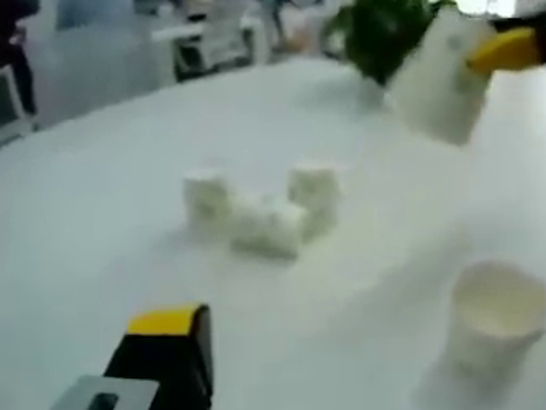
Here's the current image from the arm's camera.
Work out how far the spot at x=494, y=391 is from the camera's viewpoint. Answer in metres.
0.212 metres
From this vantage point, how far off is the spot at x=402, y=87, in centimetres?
20.9 centimetres
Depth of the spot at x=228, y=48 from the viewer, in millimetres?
2725 millimetres
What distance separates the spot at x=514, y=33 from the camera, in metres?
0.159 metres
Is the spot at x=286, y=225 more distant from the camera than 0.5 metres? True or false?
false
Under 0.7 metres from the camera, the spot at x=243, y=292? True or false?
true
